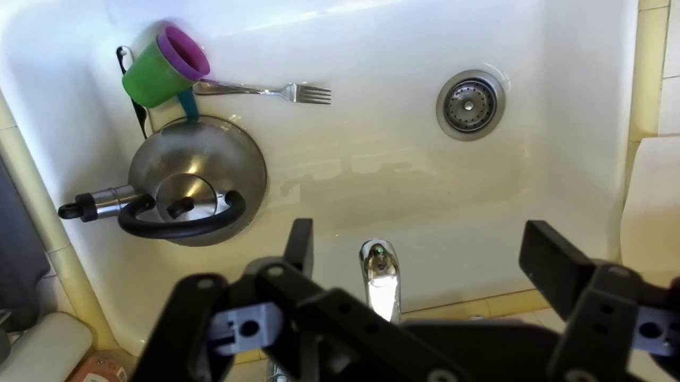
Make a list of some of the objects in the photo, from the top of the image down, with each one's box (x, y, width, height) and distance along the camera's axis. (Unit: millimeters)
- white sink: [0, 0, 637, 354], 648 mm
- green cup: [122, 26, 88, 82], 510 mm
- purple cup: [157, 26, 53, 56], 542 mm
- metal sink drain strainer: [437, 70, 68, 71], 628 mm
- silver fork: [193, 80, 138, 25], 595 mm
- stainless steel kettle: [58, 116, 209, 130], 512 mm
- white paper towel: [620, 137, 60, 135], 505 mm
- chrome faucet: [359, 238, 42, 85], 294 mm

